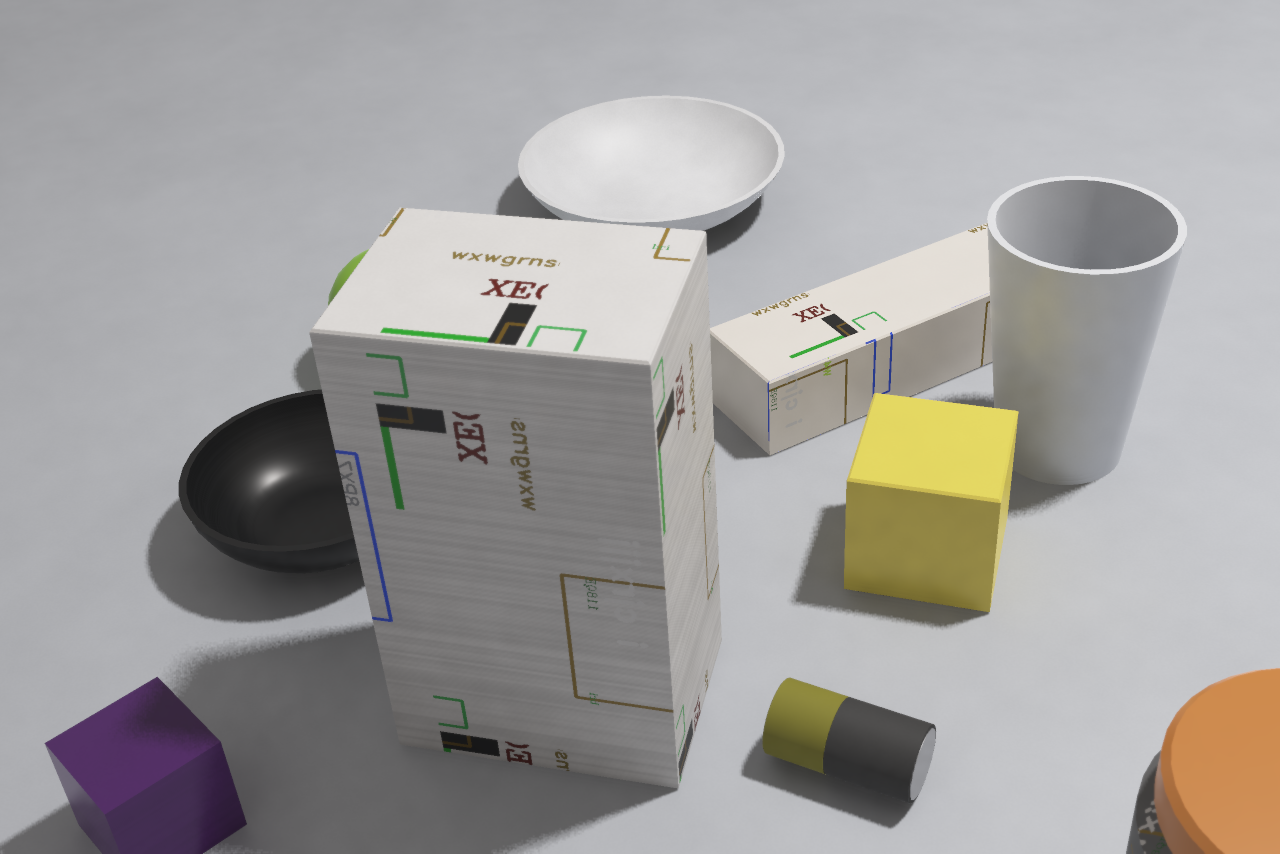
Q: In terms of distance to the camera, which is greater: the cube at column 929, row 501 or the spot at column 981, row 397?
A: the spot at column 981, row 397
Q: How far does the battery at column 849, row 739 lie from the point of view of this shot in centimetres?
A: approximately 50.5cm
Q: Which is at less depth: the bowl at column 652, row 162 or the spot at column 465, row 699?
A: the spot at column 465, row 699
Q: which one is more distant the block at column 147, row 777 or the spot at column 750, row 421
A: the spot at column 750, row 421
